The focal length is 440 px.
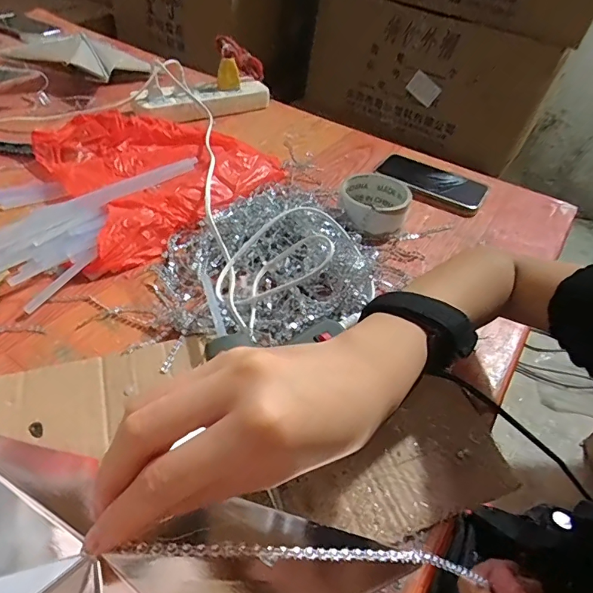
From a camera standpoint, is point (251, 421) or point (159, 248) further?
point (159, 248)

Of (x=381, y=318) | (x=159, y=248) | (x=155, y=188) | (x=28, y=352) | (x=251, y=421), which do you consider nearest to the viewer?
(x=251, y=421)

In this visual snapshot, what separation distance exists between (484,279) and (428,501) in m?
0.163

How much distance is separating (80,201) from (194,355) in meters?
0.251

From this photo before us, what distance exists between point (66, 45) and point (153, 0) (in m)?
1.327

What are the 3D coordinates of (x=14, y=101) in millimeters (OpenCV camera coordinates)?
(-467, -323, 724)

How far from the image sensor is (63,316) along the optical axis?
15.15 inches

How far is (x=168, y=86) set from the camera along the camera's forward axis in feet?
2.345

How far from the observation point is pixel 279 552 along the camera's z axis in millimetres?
184

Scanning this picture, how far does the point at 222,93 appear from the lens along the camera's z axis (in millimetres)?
749

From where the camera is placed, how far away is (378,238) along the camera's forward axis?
0.506 metres

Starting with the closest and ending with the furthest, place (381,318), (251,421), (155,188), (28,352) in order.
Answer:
1. (251,421)
2. (381,318)
3. (28,352)
4. (155,188)

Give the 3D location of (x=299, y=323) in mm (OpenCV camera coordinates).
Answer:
(3, 23, 373)

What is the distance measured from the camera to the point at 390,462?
12.16 inches

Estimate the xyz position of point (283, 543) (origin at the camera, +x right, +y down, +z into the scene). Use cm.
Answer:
(-0.6, 10.6, 18.8)

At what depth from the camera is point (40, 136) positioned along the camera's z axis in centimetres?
56.6

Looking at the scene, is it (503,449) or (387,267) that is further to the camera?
(503,449)

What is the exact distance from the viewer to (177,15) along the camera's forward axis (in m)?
1.778

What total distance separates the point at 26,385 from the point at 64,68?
65.1 centimetres

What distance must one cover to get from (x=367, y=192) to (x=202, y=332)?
30.7 centimetres

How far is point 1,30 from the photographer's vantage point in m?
0.979

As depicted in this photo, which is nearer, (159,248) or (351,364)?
(351,364)

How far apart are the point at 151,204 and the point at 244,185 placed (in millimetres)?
124
